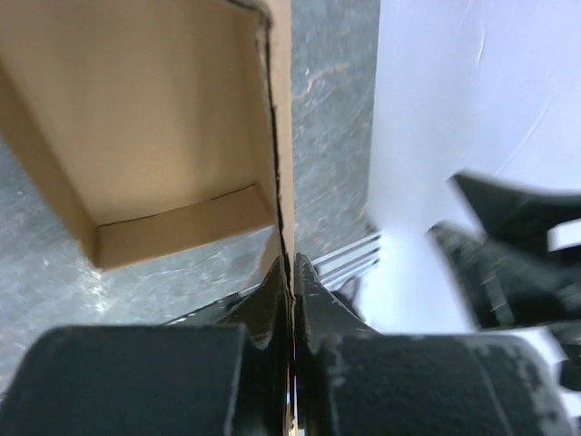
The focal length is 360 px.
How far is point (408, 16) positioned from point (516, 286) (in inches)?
22.49

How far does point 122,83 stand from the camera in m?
0.31

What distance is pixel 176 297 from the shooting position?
0.47 meters

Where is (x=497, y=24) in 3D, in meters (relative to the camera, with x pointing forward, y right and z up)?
(0.542, 0.310, 0.298)

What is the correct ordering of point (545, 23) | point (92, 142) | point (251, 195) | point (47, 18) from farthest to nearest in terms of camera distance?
1. point (545, 23)
2. point (251, 195)
3. point (92, 142)
4. point (47, 18)

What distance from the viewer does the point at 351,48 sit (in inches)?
23.55

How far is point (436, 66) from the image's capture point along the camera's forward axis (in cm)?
61.8

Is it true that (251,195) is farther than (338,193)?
No

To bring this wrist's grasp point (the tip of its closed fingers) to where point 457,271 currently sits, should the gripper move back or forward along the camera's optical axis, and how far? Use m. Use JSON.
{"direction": "forward", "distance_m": 0.100}

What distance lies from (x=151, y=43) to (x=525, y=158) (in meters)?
0.55

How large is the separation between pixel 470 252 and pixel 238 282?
372 mm

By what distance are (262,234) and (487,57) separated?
0.46 m

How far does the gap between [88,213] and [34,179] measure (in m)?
0.07

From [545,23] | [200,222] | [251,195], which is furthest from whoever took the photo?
[545,23]

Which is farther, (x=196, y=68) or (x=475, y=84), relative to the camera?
(x=475, y=84)

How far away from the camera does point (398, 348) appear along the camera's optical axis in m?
0.03

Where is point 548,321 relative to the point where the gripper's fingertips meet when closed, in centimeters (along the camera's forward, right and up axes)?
(7.6, 16.4, -4.6)

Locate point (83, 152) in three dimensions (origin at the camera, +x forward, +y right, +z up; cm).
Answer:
(33.1, -20.0, 6.3)

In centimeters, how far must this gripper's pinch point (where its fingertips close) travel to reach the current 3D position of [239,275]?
40.4

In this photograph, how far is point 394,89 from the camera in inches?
26.77

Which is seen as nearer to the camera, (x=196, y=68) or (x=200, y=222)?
(x=196, y=68)

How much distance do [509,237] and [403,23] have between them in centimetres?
49.1

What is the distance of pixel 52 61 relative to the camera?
28.4 centimetres

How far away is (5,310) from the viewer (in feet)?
1.11

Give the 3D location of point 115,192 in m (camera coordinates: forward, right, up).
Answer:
(0.365, -0.186, 0.027)

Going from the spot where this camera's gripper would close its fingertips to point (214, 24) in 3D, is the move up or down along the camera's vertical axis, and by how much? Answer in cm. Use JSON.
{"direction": "up", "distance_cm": 19.4}

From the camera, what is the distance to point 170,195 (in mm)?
394
